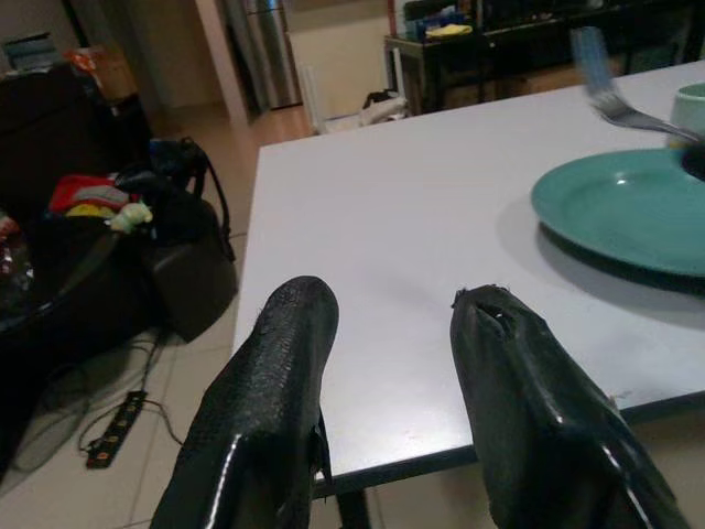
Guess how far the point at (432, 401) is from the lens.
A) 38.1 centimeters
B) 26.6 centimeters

B

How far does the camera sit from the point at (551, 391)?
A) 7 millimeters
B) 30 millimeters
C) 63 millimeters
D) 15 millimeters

C

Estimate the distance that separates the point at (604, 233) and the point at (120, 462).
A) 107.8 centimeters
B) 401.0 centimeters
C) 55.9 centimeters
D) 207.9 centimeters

A

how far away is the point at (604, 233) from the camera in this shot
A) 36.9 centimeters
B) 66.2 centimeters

A

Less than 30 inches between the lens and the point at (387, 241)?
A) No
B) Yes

B

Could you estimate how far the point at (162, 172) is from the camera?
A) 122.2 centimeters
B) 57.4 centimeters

A

